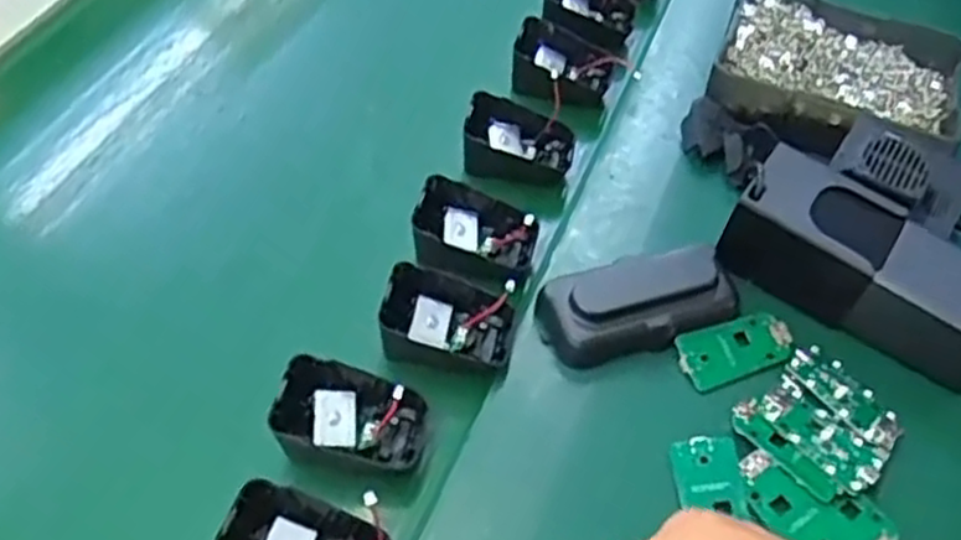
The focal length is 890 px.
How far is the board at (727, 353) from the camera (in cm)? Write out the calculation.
Edge pixels: (679, 368), (791, 333)
Actual size ≈ 6.3 cm
Size in the image = √((791 - 679)² + (368 - 333)²) = 117 px
Distance = focal length · actual size / size in the image = 890 · 6.3 / 117 = 47.9 cm
